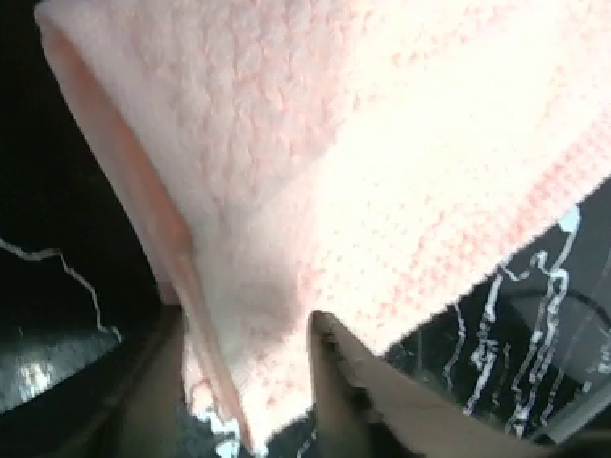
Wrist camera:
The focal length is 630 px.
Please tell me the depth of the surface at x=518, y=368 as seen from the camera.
32.2 cm
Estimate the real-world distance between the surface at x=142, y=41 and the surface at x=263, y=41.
2.2 cm
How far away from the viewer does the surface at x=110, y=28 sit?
9.7 cm
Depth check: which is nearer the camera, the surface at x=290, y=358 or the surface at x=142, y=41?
the surface at x=142, y=41
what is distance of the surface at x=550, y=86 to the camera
18.1 cm
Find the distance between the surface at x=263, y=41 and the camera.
11.1 cm
